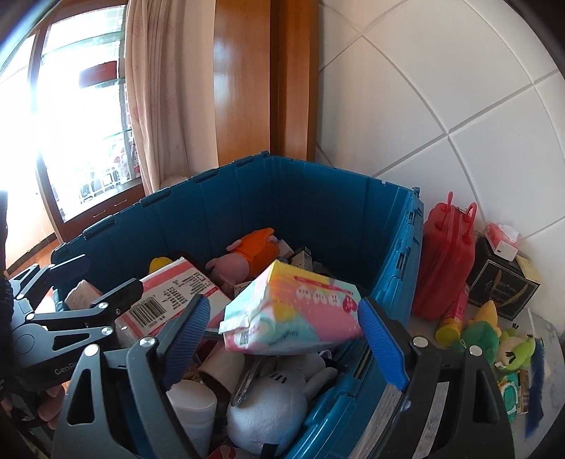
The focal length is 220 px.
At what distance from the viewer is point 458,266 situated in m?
0.33

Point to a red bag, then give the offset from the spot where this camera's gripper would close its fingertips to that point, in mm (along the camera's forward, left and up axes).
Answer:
(445,257), offset (212, -322, -1)

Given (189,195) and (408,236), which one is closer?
(408,236)

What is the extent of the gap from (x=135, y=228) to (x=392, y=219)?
19.94 inches

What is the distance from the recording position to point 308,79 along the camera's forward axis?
52.1cm

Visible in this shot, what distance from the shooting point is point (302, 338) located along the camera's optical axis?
11.7 cm

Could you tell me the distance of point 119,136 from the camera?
1.03 meters

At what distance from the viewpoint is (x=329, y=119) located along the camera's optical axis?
648mm

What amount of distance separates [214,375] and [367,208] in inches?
17.27

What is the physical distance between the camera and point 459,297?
0.42 metres

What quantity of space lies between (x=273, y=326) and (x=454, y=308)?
21.36 inches

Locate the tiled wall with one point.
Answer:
[441, 88]

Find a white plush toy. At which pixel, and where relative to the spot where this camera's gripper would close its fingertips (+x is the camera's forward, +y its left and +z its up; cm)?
[272,395], offset (-0.4, 0.8, -7.5)

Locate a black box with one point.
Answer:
[501,286]

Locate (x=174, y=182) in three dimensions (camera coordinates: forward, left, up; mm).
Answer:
(1189, 662, 349)

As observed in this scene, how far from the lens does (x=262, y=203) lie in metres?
0.56

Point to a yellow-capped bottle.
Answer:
(450, 323)

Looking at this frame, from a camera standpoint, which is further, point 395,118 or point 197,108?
point 197,108

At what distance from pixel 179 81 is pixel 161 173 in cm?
61.4

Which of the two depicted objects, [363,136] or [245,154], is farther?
[245,154]

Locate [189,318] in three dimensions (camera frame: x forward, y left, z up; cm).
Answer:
(8.3, 4.0, -3.4)

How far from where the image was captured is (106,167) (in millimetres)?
1054
